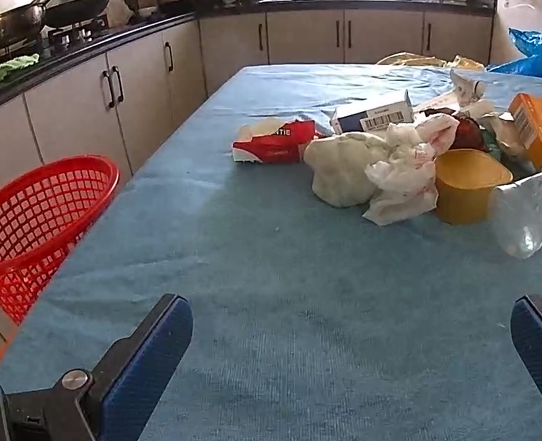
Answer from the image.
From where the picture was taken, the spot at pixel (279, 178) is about 33 cm away.
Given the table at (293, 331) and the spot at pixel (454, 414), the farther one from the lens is the table at (293, 331).
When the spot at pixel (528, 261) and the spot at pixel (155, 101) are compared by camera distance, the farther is the spot at pixel (155, 101).
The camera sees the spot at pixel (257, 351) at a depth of 19 cm.
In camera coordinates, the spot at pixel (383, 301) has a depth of 20 cm.
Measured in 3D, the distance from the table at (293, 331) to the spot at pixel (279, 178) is 16 cm.
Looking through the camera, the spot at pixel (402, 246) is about 24 cm away.
